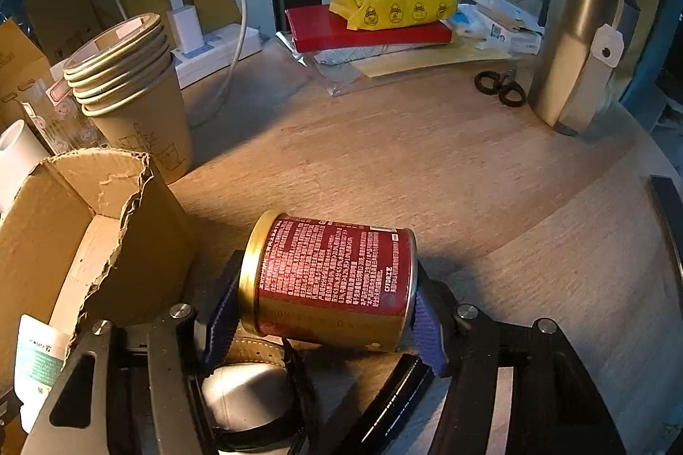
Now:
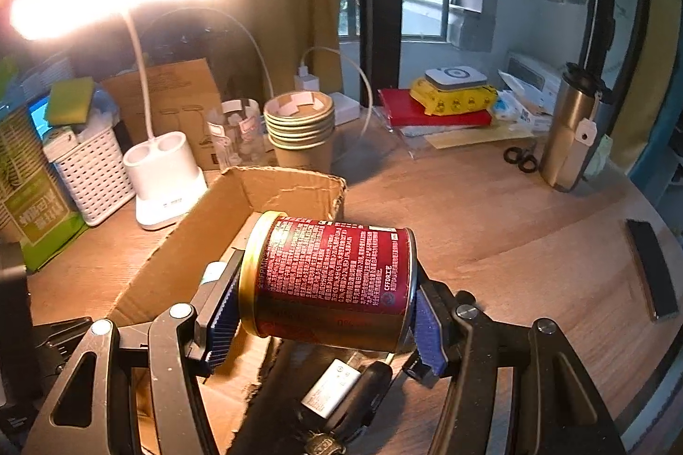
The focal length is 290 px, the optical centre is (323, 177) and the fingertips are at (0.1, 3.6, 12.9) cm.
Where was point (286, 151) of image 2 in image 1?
[100, 119]
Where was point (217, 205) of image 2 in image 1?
[32, 218]
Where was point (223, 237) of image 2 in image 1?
[55, 259]
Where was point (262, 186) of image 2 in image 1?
[81, 181]
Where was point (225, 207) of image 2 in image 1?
[47, 218]
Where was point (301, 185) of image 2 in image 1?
[113, 172]
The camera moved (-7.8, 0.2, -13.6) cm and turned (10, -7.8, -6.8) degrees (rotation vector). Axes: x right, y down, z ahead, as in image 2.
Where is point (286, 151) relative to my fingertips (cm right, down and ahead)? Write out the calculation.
Same point in image 1: (100, 119)
Lens distortion: too large to triangulate
Estimated depth ~ 29.3 cm
Right of the camera = (x - centre x) * depth / focal length = (286 - 323) * 29.3 / 290 = -3.7 cm
Down from the camera = (y - centre y) * depth / focal length = (151 - 177) * 29.3 / 290 = -2.6 cm
From the fingertips = (right, down, depth) - fingertips = (-3.7, -2.6, 29.3) - (0.1, 3.6, 12.9) = (-3.8, -6.2, 16.4) cm
Would closing now pinch that exact spot? no
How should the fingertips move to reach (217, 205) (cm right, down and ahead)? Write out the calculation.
Same point in image 1: (32, 218)
Lens distortion: too large to triangulate
Estimated depth ~ 27.6 cm
Right of the camera ~ -10.5 cm
Down from the camera ~ 2.7 cm
From the fingertips = (right, down, depth) - fingertips = (-10.5, 2.7, 27.6) - (0.1, 3.6, 12.9) = (-10.6, -0.9, 14.7) cm
Would closing now pinch that exact spot? no
